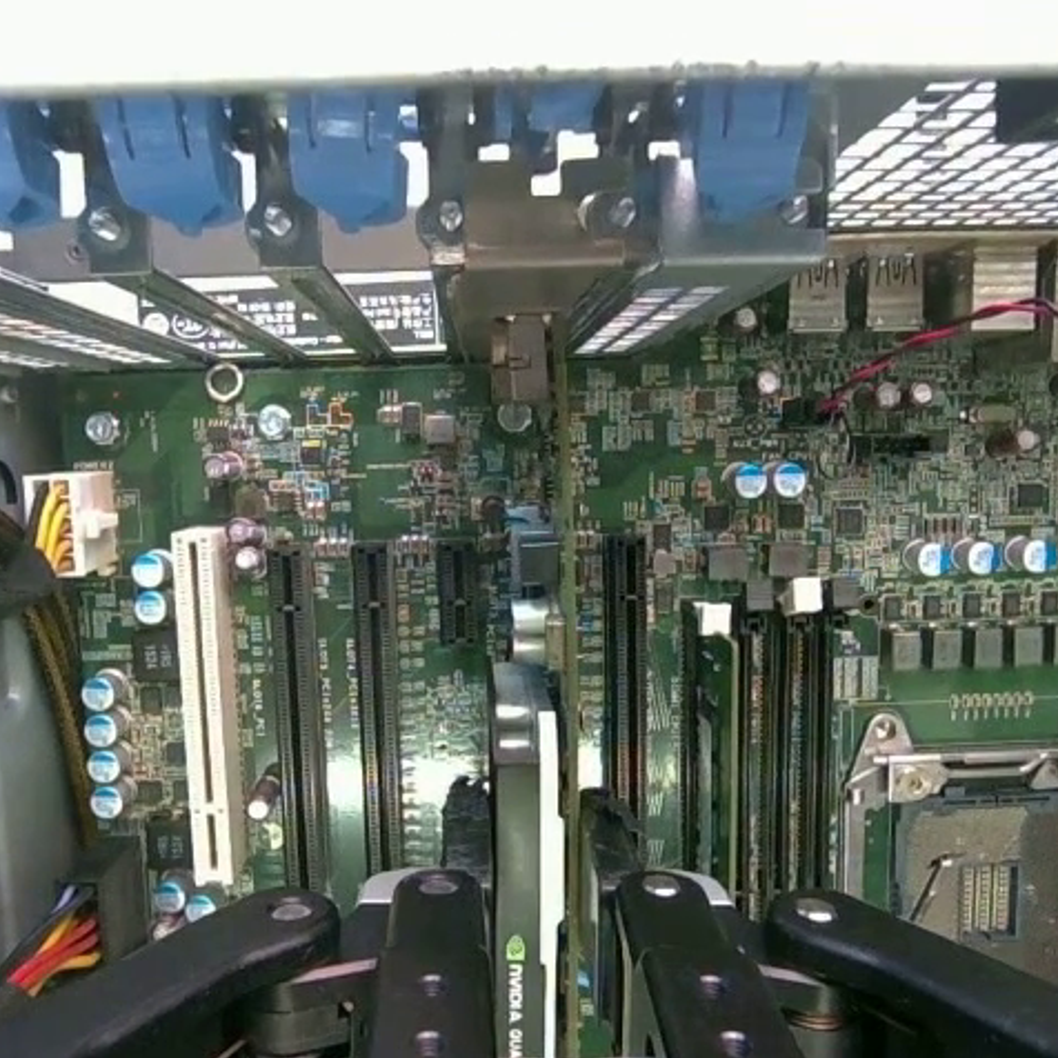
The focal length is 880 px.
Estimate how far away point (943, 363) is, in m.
0.21
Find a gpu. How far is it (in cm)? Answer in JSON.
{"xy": [527, 779], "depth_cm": 14.5}
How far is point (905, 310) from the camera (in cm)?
19.8
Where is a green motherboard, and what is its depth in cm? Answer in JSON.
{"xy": [821, 536], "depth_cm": 21.8}
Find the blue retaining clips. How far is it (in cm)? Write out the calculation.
Location: (356, 147)
Opposite edges: (292, 160), (403, 160)
Span in pixels = 403 - 292 = 111 px
Real span: about 1.2 cm
Depth = focal length * real span / span in pixels = 880 * 1.2 / 111 = 9.5 cm
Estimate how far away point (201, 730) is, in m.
0.21
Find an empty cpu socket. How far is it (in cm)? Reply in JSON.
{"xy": [987, 847], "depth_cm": 22.5}
